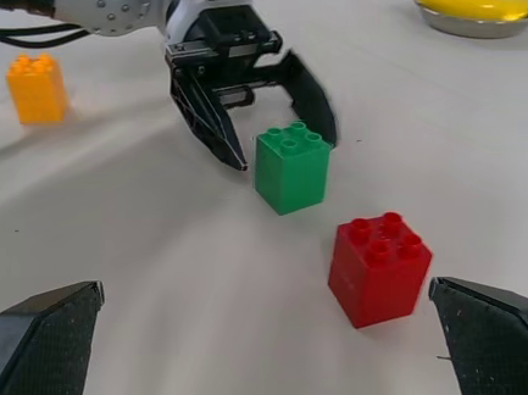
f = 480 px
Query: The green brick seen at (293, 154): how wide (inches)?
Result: about 1.6 in
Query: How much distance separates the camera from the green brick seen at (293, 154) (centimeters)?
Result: about 26.0 cm
